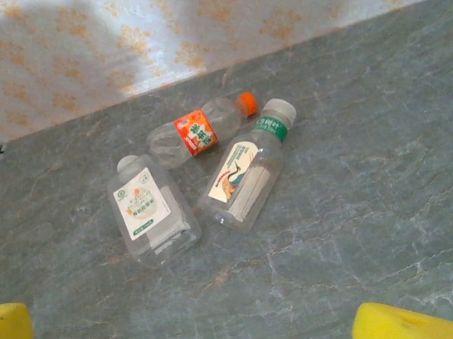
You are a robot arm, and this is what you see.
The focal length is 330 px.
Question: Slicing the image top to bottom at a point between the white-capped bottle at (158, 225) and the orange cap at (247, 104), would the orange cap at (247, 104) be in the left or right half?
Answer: right

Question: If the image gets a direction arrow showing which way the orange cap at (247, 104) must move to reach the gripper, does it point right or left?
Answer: left

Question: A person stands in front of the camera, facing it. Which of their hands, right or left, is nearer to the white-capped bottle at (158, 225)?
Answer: right

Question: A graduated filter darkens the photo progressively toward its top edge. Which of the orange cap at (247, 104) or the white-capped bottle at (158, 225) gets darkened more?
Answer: the orange cap

